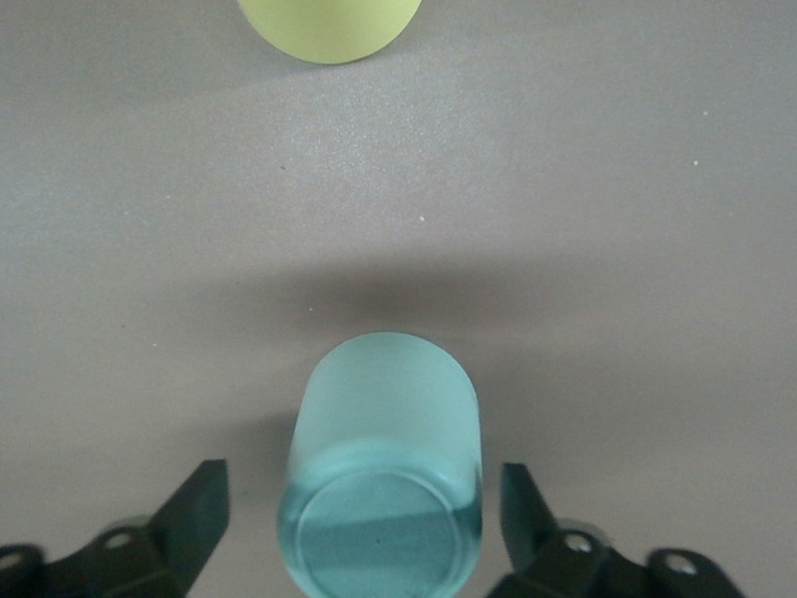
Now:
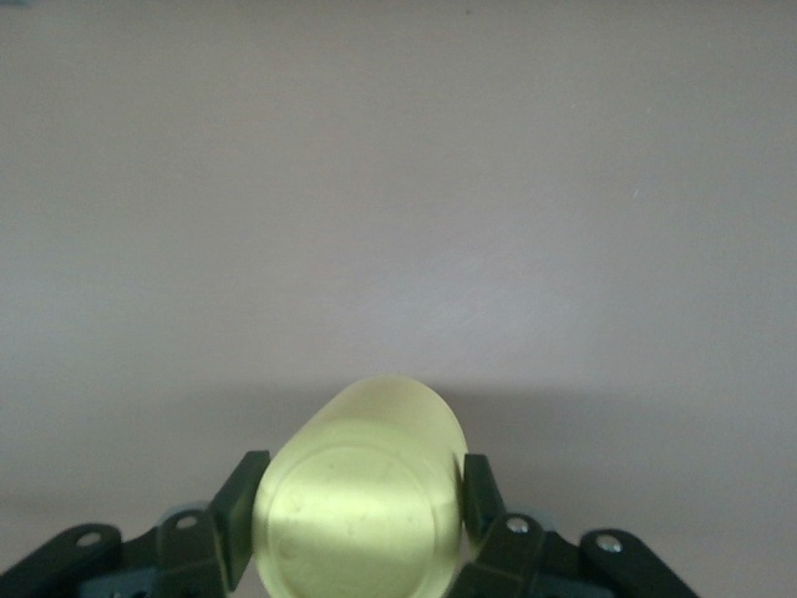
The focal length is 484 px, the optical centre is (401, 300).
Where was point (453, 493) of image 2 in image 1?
moved
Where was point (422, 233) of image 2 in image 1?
out of view
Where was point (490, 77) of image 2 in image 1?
out of view
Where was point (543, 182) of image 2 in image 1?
out of view
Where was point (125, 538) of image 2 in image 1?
on the gripper
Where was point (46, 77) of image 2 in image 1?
out of view
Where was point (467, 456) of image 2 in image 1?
on the gripper
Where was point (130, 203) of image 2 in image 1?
out of view
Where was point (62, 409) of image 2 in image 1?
out of view
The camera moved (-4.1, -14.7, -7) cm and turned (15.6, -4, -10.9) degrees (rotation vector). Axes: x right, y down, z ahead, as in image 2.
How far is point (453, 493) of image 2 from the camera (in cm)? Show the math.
Match in image 1: it moved, so can't triangulate
Depth ≈ 12.8 cm
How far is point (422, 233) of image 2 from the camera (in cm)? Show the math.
Match in image 1: out of view, so can't triangulate
Depth ≈ 28.9 cm
